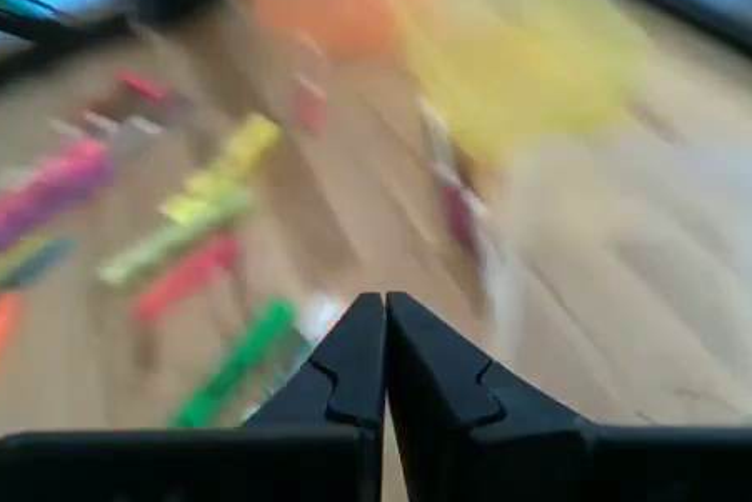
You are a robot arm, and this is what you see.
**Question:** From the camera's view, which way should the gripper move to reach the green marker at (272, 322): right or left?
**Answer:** left

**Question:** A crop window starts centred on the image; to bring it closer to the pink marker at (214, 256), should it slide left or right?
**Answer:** left

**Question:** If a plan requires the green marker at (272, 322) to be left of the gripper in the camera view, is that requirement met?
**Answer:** yes

